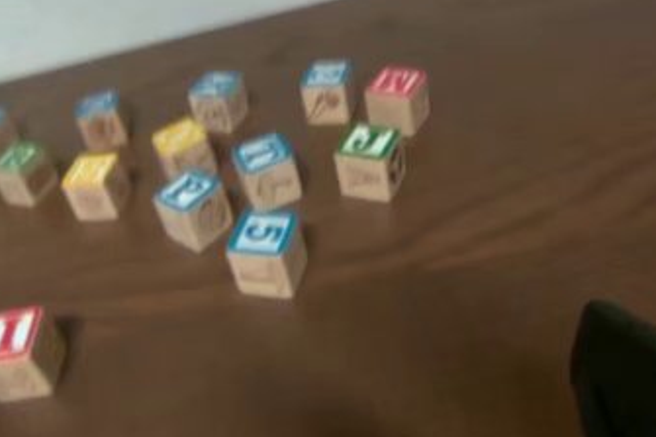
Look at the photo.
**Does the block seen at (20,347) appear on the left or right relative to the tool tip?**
left

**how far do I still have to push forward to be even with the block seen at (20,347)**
about 15.3 centimetres

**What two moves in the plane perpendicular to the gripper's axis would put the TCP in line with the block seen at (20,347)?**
left: 10.2 centimetres, down: 13.8 centimetres

